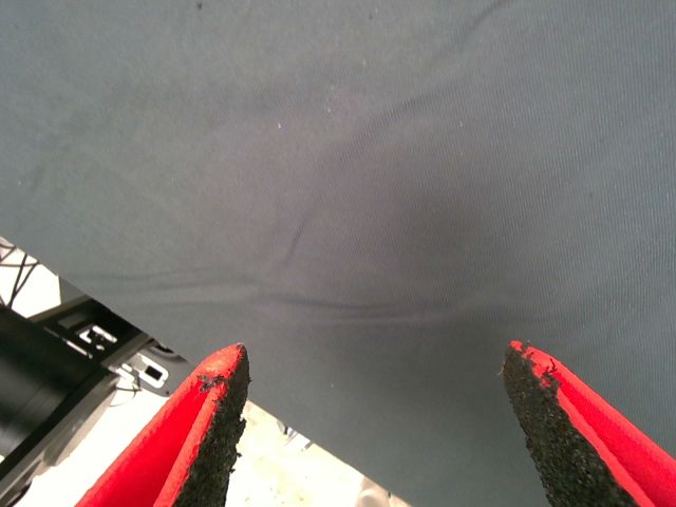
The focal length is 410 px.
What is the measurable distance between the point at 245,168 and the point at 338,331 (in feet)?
0.296

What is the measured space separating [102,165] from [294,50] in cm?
10.4

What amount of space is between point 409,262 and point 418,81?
0.077m

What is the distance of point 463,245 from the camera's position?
184 millimetres

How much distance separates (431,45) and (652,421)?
21.2 centimetres

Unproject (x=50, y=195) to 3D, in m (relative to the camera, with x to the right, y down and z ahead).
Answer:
(-0.142, -0.032, 0.197)

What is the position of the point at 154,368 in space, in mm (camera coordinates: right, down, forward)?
(-441, 252, 956)

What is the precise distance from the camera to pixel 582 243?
17.8 cm

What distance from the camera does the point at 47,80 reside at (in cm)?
17.7

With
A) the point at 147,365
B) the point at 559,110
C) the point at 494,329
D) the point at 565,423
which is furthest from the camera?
the point at 147,365

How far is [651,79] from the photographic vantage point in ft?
0.506

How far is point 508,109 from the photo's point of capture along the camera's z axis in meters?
0.163

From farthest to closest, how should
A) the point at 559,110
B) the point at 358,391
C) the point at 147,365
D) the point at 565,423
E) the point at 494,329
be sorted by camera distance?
the point at 147,365 > the point at 358,391 > the point at 494,329 > the point at 559,110 > the point at 565,423

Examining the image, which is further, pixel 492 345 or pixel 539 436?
pixel 492 345

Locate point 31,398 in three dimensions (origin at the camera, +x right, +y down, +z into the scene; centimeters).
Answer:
(-32.2, 14.3, 41.8)

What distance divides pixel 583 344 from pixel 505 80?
0.128 meters

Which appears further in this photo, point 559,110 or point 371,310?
point 371,310

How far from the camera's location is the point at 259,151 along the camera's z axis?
0.179m

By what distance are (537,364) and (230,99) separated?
154 mm

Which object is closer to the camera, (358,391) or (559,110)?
(559,110)

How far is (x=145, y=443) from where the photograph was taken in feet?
0.214

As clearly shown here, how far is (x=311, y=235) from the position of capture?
0.190 metres

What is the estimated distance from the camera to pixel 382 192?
179 millimetres
